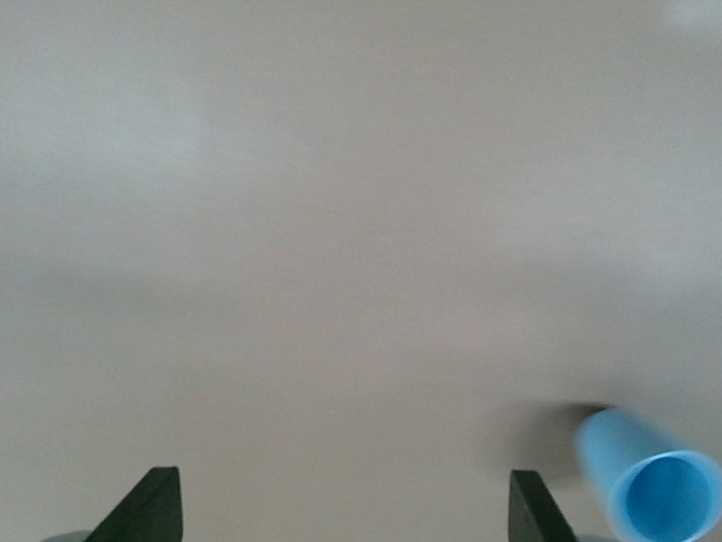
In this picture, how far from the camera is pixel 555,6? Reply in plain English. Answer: Somewhere near 44.3cm.
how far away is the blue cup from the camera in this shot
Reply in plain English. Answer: Looks like 41.0cm.
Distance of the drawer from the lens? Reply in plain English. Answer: I can't tell, because I don't see any drawer.
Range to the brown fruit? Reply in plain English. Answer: No brown fruit in view, so I can't say.
